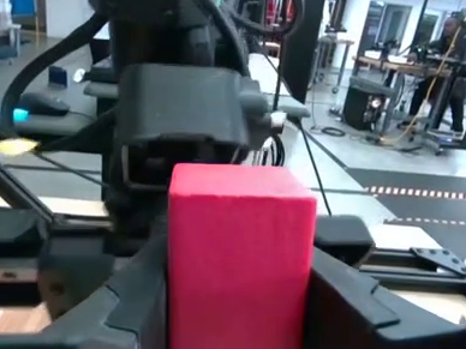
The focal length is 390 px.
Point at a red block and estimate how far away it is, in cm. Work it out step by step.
Location: (243, 208)
Endpoints: (168, 282), (306, 282)
Span in pixels = 306 − 168 = 138 px
Actual span ≈ 2.9 cm
Distance = focal length × actual span / span in pixels = 390 × 2.9 / 138 = 8.2 cm
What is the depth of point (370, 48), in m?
4.84
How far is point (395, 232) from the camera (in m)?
0.62
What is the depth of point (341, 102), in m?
5.07
